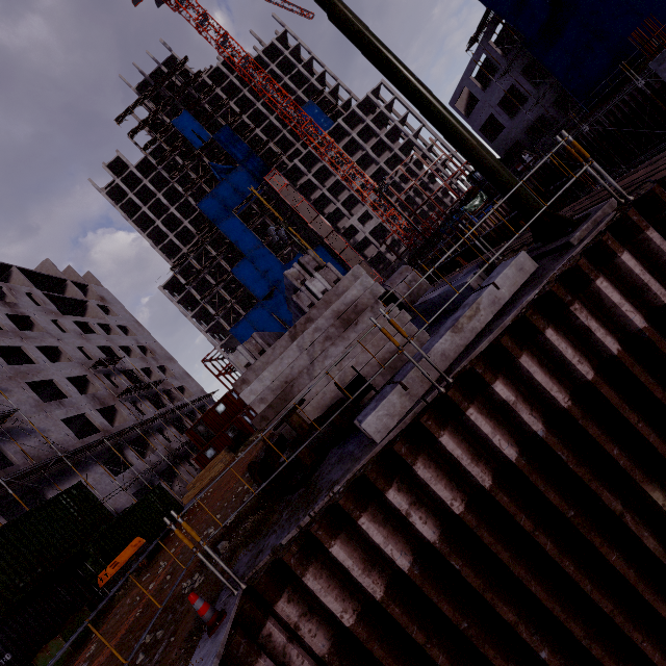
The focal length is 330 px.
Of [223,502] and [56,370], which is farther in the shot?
[56,370]

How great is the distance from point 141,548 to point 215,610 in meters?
13.6

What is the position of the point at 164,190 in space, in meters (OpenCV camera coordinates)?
(-34.76, -29.38, 68.88)

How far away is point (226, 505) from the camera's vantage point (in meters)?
10.9

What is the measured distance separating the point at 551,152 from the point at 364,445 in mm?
5184

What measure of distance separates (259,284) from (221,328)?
1526 cm

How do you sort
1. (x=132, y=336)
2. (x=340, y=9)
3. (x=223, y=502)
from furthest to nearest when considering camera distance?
(x=132, y=336), (x=223, y=502), (x=340, y=9)

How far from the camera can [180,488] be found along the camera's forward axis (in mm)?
30703

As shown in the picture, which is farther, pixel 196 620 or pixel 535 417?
pixel 196 620

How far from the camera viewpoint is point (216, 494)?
639 inches

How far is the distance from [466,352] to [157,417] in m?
35.3

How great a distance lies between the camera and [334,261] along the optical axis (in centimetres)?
6303

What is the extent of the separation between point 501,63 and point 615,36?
1072 centimetres

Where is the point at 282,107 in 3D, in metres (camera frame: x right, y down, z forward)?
(-8.40, -37.51, 55.44)

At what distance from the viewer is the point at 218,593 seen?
5.12 meters

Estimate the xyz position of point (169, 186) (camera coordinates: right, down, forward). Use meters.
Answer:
(-33.90, -30.24, 68.88)

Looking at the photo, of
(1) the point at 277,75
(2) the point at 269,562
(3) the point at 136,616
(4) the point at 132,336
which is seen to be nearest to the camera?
(2) the point at 269,562

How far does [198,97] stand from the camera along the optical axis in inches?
2665

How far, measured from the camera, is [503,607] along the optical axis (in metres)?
4.31

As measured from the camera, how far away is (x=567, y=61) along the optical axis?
25234 mm

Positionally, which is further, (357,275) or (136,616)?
(136,616)

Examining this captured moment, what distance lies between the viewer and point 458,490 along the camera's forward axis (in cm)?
446

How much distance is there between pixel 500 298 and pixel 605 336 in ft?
4.90
